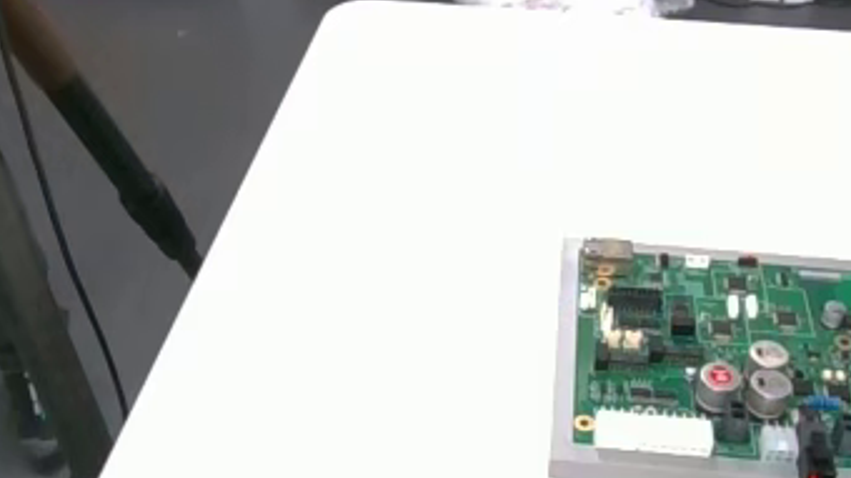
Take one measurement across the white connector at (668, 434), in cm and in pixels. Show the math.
Real span: about 5.2 cm
Endpoints: (597, 428), (711, 438)
Span in pixels = sqrt((711 - 597)^2 + (438 - 428)^2) = 114 px
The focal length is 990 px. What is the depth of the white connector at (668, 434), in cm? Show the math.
Distance from the camera = focal length * real span / span in pixels = 990 * 5.2 / 114 = 45.2 cm
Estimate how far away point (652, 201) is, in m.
0.834
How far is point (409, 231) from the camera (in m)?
0.801
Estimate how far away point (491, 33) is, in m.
1.057
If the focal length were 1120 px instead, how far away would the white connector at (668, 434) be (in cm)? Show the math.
Distance from the camera = focal length * real span / span in pixels = 1120 * 5.2 / 114 = 51.1 cm
